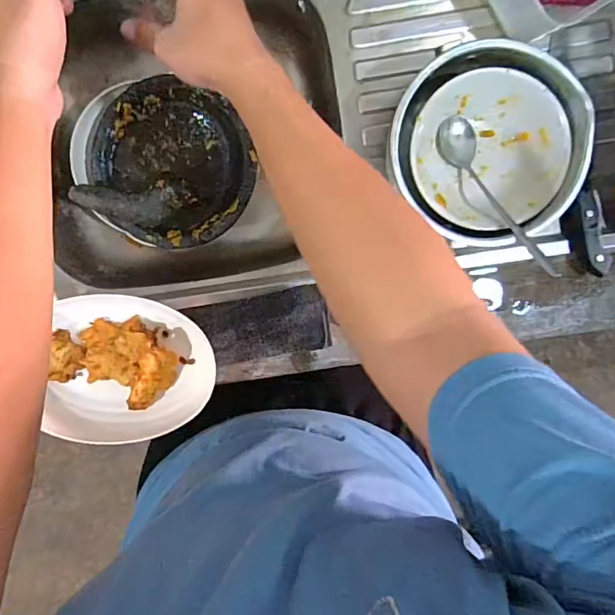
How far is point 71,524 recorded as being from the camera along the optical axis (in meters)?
1.389

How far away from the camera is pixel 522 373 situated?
0.270m

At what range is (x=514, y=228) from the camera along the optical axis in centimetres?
49.8

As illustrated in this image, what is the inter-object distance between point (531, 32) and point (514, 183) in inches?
5.92

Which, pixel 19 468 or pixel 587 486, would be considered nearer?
pixel 587 486

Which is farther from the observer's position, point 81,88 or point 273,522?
point 81,88

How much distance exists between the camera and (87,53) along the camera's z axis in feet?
1.922

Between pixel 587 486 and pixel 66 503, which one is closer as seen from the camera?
pixel 587 486

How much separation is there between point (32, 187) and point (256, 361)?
32.6 cm

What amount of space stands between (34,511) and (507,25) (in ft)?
5.385

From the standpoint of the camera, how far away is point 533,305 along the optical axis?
583 millimetres

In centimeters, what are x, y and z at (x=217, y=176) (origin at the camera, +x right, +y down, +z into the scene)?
(-11.4, -16.3, 57.2)

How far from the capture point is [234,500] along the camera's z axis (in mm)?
322

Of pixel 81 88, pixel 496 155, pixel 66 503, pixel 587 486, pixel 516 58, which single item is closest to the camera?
pixel 587 486

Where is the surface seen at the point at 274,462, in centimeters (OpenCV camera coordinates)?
(-3.0, 11.9, 38.4)

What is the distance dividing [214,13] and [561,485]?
1.139ft

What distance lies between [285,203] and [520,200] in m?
0.308

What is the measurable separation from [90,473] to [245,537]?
1347 mm

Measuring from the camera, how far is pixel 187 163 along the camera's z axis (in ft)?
1.860

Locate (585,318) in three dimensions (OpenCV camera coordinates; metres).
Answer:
(0.310, 0.009, 0.599)

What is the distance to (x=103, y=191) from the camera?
1.734 ft

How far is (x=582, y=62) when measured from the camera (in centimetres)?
56.3

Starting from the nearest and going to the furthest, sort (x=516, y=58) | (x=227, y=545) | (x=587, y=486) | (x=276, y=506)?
(x=587, y=486) → (x=227, y=545) → (x=276, y=506) → (x=516, y=58)
